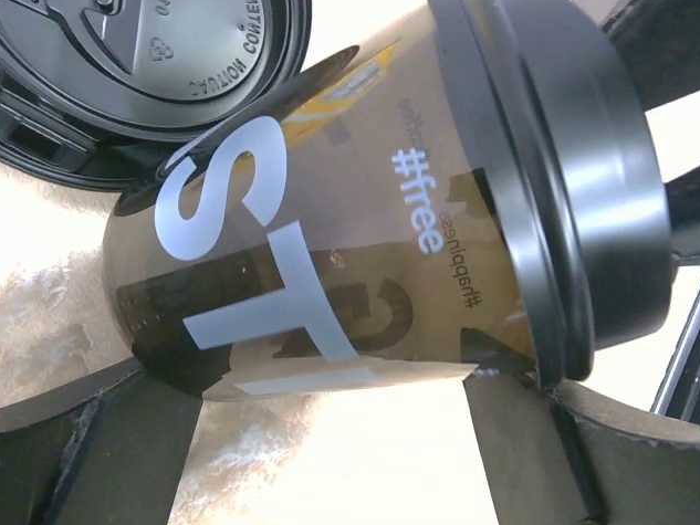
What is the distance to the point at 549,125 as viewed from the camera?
5.7 cm

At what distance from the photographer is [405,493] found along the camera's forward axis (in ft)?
0.64

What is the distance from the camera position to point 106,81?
123mm

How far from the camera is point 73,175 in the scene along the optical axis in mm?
126

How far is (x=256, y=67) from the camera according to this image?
0.466ft

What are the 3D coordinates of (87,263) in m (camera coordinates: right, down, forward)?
(-0.082, 0.000, 0.135)

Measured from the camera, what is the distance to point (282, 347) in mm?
81

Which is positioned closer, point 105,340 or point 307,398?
point 105,340

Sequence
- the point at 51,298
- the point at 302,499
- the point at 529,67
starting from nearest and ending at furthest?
the point at 529,67
the point at 51,298
the point at 302,499

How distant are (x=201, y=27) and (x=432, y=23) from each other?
9.7cm

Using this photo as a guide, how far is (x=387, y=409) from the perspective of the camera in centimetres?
19.3

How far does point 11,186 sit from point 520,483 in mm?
157

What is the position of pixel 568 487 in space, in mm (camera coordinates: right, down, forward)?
(38, 39, 74)

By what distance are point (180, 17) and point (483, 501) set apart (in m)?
0.25

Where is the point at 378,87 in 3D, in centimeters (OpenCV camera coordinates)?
(0.5, -2.7, 6.7)

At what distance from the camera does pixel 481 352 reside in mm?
71

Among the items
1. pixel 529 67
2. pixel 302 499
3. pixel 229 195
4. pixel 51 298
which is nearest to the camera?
pixel 529 67

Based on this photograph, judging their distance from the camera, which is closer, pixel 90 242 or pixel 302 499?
pixel 90 242

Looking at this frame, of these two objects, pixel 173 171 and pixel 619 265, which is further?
pixel 173 171

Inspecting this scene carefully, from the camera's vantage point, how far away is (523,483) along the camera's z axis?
93 mm

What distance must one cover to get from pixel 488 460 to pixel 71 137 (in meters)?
0.15

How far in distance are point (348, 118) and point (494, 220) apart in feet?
0.09

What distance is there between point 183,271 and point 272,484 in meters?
0.12
